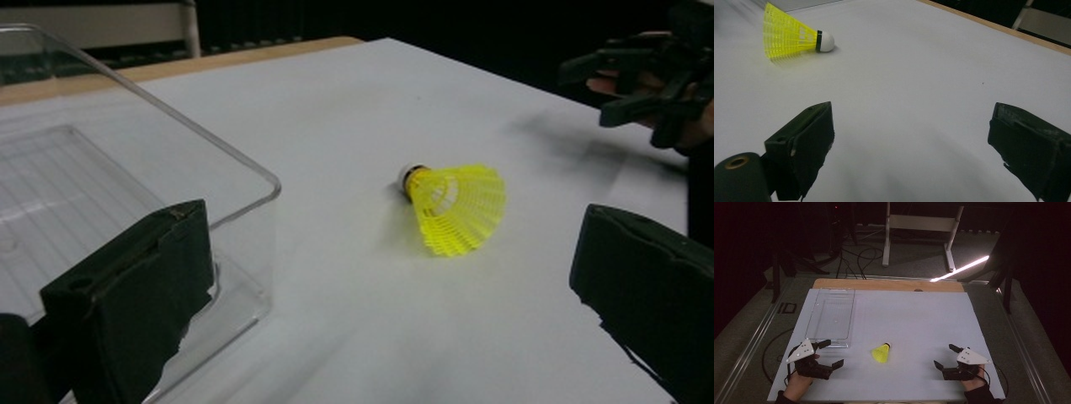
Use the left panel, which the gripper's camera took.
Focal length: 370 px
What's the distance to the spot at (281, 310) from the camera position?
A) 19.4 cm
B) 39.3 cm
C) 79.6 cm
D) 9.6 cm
A)

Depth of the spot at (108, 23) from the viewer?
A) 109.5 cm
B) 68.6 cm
A)

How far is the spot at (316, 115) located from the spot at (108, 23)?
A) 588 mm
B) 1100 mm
B)

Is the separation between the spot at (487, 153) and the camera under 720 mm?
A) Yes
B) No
A)

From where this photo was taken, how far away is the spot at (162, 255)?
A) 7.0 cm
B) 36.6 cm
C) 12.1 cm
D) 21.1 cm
A)

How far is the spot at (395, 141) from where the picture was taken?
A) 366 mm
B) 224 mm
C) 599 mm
A)

